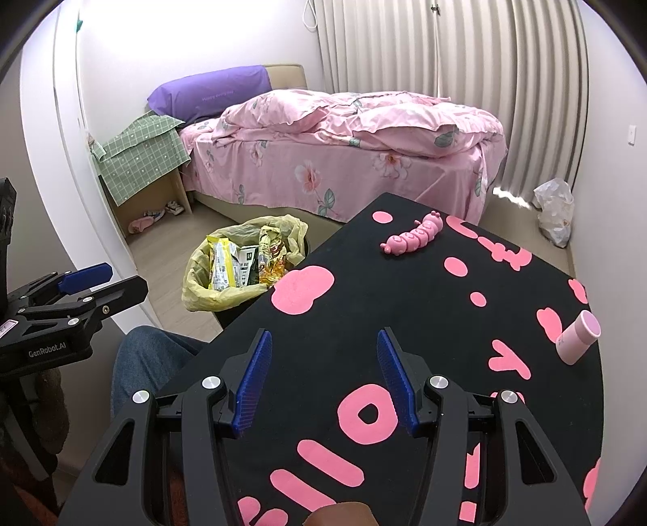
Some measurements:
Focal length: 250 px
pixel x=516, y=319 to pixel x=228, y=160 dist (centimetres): 129
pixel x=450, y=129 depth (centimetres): 41
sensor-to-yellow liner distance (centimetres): 34
